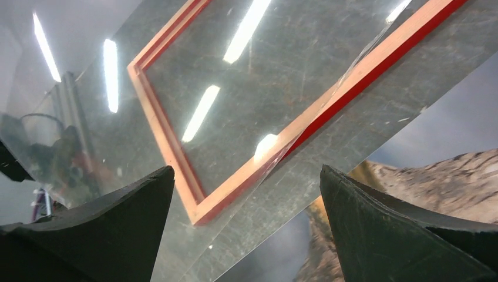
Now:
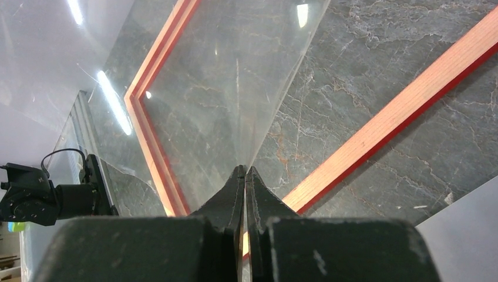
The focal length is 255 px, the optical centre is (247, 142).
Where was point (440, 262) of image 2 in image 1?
[420, 151]
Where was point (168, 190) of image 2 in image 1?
[169, 140]
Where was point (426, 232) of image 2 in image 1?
[409, 132]
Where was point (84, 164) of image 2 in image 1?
[62, 134]
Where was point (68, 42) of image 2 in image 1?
[71, 20]
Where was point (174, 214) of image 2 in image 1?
[174, 158]
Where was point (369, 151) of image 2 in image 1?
[365, 80]
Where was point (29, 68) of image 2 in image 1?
[22, 36]
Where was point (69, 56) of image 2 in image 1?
[68, 34]
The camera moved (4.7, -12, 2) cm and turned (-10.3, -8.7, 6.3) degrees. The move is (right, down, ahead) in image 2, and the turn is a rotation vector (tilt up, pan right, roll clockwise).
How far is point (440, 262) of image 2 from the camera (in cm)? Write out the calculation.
Same point in image 1: (420, 151)
Lens distortion: small
Corrected for the turn = (420, 151) rotated by (10.3, 8.7, -6.3) degrees = (485, 79)
Disparity in y = 79 − 262 = -183 px
Pixels from centre = 79 − 142 = -63 px
Depth = (focal length × move down − pixels from centre × move ahead) ÷ disparity = (255 × (-12) − (-63) × 2) ÷ (-183) = (-3060 − (-126)) ÷ (-183) = -2934 ÷ (-183) = 16.0 cm
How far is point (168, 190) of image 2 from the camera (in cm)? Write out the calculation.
Same point in image 1: (169, 140)
Lens distortion: small
Corrected for the turn = (169, 140) rotated by (10.3, 8.7, -6.3) degrees = (207, 101)
Disparity in y = 101 − 190 = -89 px
Pixels from centre = 101 − 142 = -41 px
Depth = (focal length × move down − pixels from centre × move ahead) ÷ disparity = (255 × (-12) − (-41) × 2) ÷ (-89) = (-3060 − (-82)) ÷ (-89) = -2978 ÷ (-89) = 33.5 cm
